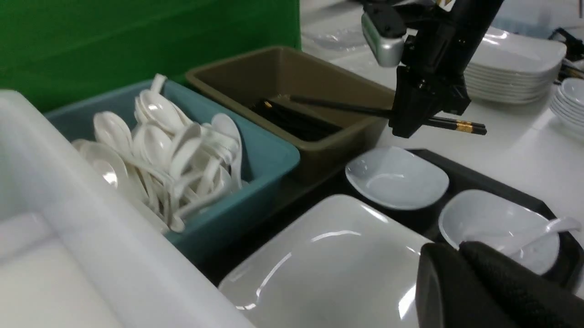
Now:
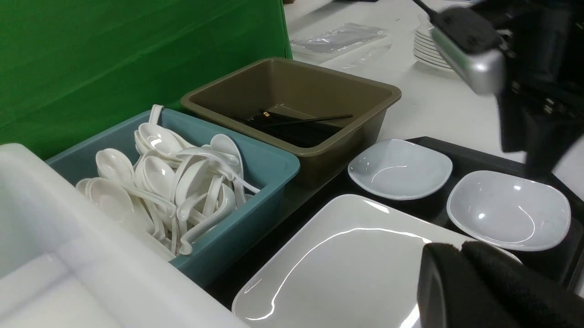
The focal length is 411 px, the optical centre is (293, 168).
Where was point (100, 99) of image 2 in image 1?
[104, 61]
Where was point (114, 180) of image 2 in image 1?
[111, 146]
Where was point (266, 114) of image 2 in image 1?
[267, 104]
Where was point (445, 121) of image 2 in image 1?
[444, 137]
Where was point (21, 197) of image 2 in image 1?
[10, 149]
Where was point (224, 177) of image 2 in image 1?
[222, 160]
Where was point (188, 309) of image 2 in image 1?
[182, 288]
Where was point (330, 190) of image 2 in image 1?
[326, 189]
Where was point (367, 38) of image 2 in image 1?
hidden
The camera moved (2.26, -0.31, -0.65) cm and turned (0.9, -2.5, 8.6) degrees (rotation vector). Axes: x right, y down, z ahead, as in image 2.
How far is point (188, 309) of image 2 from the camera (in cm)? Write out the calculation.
Match in image 1: (182, 288)
Lens distortion: small
With the camera's turn undone = (182, 288) rotated by (-0.9, 2.5, -8.6) degrees = (220, 308)
Parallax in x = 220 - 188 = 32 px
Pixels from centre = 220 - 293 = -73 px
Depth = (focal length · move right - pixels from centre · move ahead) / parallax = (411 · 2.26 - (-73) · (-0.65)) / 32 = (928.86 - 47.45) / 32 = 881.41 / 32 = 27.5 cm
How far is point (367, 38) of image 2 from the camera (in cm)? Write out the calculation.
Match in image 1: hidden, so can't triangulate
Estimated depth ≈ 113.4 cm
